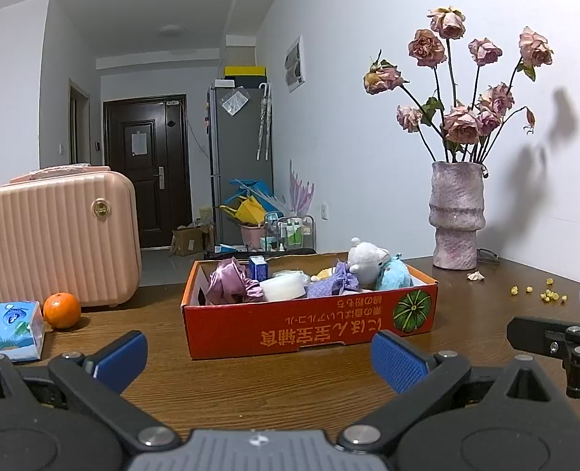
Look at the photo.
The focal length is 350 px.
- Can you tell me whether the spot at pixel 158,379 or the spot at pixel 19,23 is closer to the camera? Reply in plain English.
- Weighing the spot at pixel 158,379 against the spot at pixel 19,23 for camera distance, the nearer is the spot at pixel 158,379.
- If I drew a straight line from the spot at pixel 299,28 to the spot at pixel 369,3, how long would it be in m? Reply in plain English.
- The real-world distance between the spot at pixel 299,28 and the spot at pixel 369,3 is approximately 1.01 metres.
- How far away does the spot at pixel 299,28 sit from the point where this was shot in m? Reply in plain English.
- The spot at pixel 299,28 sits 2.17 metres from the camera.
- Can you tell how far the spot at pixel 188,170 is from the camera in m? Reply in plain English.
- The camera sees the spot at pixel 188,170 at a depth of 4.73 metres.
